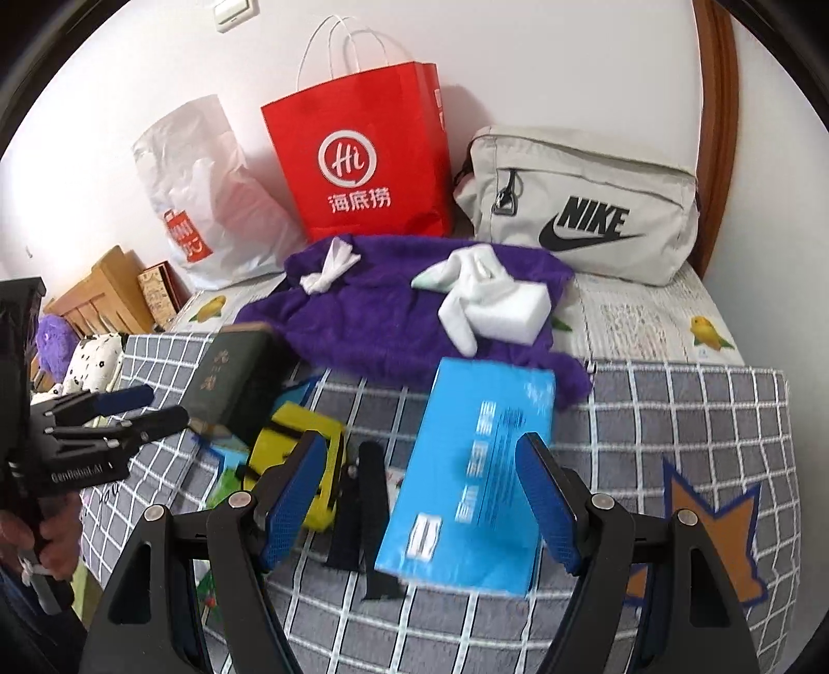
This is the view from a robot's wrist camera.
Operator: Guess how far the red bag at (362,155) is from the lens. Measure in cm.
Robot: 35.6 centimeters
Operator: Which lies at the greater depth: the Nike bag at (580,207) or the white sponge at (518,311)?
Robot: The Nike bag
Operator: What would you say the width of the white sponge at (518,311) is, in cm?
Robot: 4.8 centimeters
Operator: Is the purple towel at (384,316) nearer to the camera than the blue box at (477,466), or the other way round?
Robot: The blue box
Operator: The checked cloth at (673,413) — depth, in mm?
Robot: 220 millimeters
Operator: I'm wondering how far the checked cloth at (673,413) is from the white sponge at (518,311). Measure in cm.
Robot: 17.8 centimeters
